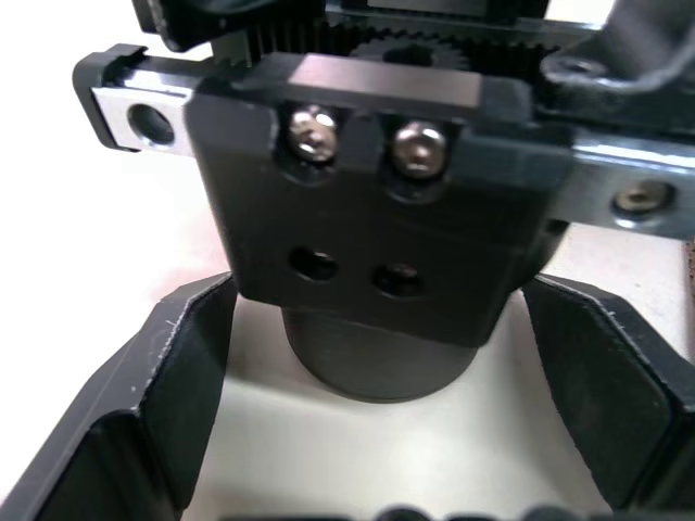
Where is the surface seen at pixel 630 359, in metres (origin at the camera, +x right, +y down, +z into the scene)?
(0.041, 0.015, 0.062)

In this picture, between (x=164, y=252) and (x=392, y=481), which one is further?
(x=164, y=252)

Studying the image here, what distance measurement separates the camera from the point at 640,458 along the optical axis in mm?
60

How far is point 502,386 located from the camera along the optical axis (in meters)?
0.091

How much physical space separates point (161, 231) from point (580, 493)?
0.115m

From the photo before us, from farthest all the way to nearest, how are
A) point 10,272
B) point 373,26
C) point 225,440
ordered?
1. point 10,272
2. point 225,440
3. point 373,26

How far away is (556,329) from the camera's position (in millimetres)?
83

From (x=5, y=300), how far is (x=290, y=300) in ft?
0.299

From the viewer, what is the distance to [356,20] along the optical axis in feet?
0.205

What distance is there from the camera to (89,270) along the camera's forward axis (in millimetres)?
110

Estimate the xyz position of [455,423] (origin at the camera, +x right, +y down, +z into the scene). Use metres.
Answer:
(0.021, 0.033, 0.085)

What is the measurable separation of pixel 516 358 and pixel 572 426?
0.062 feet

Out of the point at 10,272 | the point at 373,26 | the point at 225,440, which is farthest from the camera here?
the point at 10,272

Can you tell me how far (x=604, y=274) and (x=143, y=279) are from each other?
4.65 inches

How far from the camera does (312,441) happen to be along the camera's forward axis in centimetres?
8.3

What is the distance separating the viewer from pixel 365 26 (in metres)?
0.061

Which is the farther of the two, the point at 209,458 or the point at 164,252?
the point at 164,252

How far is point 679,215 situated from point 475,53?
0.033m

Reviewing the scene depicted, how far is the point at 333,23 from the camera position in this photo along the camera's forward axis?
0.202 feet

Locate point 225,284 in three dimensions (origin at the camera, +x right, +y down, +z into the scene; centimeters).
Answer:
(-2.6, 0.5, 8.9)

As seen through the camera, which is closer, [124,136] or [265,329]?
[124,136]

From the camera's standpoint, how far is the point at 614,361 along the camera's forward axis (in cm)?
6.5

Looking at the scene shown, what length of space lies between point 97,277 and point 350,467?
79 mm
